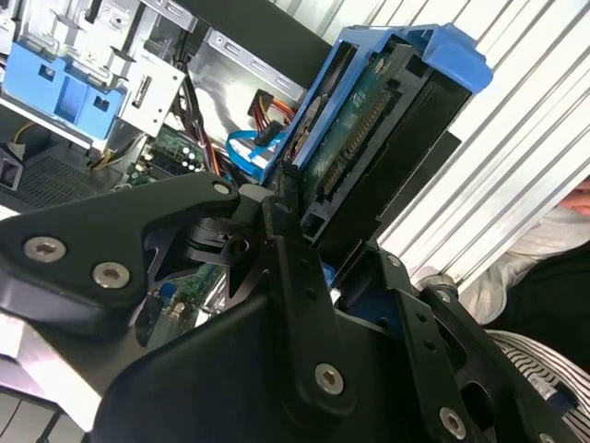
Determine whether the spot at pixel (194, 145) is positioned farther from the camera than the spot at pixel (154, 130).
A. Yes
B. No
Answer: A
Camera-to-spot at pixel (287, 192) range?
A. 5.4in
B. 9.2in
C. 15.6in
Answer: A
What depth does the camera see the spot at pixel (215, 85) at?
A. 8.1in
B. 17.5in
C. 3.8in
Answer: B
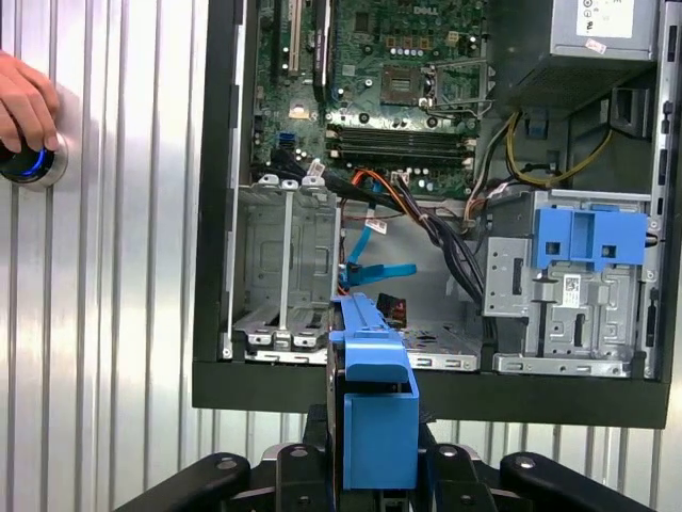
Determine whether the spot at pixel (401, 459) is positioned farther from the camera than the spot at pixel (359, 16).
A. Yes
B. No
Answer: B
Camera-to-spot at pixel (298, 429) range?
A. 19.4in
B. 11.5in
Answer: A
What depth does the camera see the spot at pixel (25, 372) at?
A. 6.2in
B. 9.0in
C. 19.1in
D. 13.1in
Answer: C
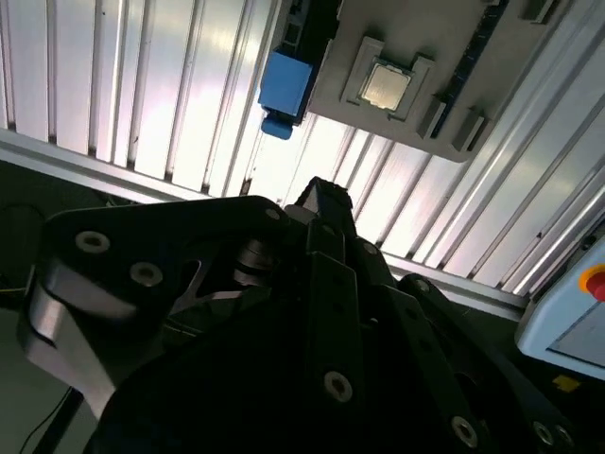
Determine whether the spot at pixel (92, 383) is positioned farther from the camera than the spot at pixel (555, 161).
A. Yes
B. No
Answer: B
Camera-to-spot at pixel (375, 186) range?
A. 8.1in
B. 15.3in
C. 28.8in
Answer: B
What depth does the camera see the spot at pixel (423, 99) at?
A. 58.0in
B. 27.4in
C. 13.0in
D. 122.5in
Answer: C
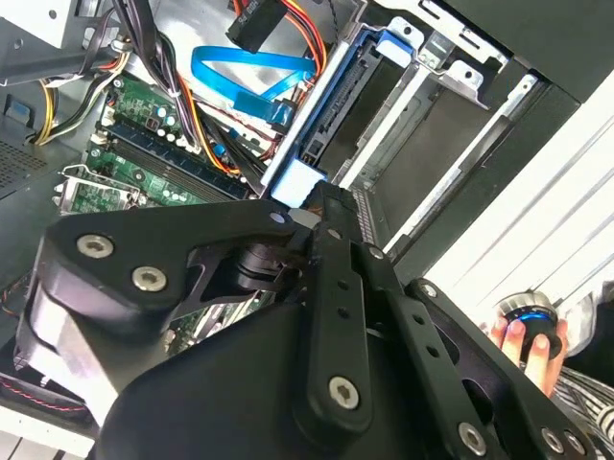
Determine whether the spot at pixel (602, 253) is positioned farther from the camera than the spot at pixel (464, 419).
A. No
B. Yes
Answer: B
Camera-to-spot at pixel (504, 427) range?
A. 2.2in
B. 1.4in
C. 3.4in
D. 0.9in
Answer: C
What depth does the camera see the spot at pixel (34, 208) at?
A. 23.1in
B. 12.9in
Answer: B
